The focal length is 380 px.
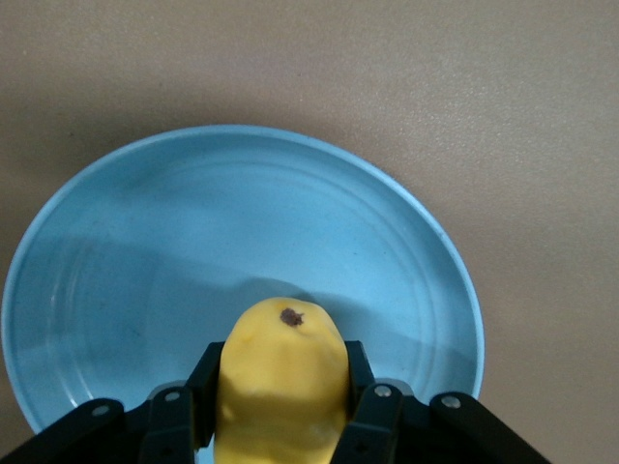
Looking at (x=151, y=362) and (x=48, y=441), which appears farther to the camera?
(x=151, y=362)

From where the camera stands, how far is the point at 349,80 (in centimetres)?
14.2

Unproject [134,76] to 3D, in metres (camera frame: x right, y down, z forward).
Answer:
(-0.068, -0.061, 0.144)

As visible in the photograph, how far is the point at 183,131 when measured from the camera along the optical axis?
0.424 ft

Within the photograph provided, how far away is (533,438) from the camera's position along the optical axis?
0.180 m

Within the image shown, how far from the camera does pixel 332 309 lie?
0.162 metres

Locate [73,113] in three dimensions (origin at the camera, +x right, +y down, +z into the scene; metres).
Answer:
(-0.095, -0.048, 0.147)

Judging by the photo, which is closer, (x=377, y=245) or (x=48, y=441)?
(x=48, y=441)

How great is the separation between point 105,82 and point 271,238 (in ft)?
0.290

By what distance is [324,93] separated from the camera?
0.143 m

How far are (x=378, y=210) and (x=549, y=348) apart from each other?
0.104m

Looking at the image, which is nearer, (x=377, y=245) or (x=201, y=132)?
(x=201, y=132)

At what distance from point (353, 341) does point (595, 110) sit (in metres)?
0.131

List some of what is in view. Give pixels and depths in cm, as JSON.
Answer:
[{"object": "yellow potato", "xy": [280, 372], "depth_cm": 12.0}, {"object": "blue plate", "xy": [242, 213], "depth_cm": 15.1}]

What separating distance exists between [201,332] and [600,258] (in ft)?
0.574

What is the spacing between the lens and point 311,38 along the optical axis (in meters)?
0.139

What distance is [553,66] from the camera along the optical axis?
139 mm

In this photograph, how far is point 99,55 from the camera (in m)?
0.142
